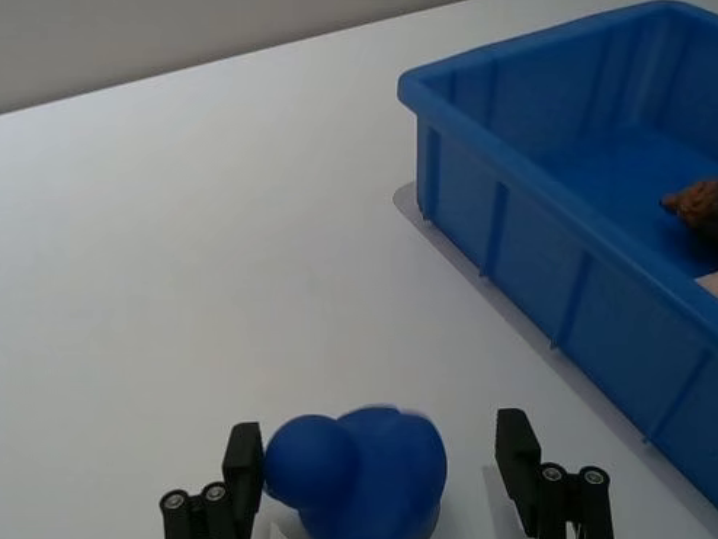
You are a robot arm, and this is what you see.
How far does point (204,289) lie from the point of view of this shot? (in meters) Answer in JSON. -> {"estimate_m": 0.253}
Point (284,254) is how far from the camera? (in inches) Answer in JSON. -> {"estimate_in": 10.6}
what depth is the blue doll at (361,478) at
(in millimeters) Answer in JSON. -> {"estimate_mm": 154}
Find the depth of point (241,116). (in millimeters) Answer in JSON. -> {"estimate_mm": 354}
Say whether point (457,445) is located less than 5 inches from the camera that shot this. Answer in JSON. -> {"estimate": false}
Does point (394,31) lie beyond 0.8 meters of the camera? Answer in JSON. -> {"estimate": false}
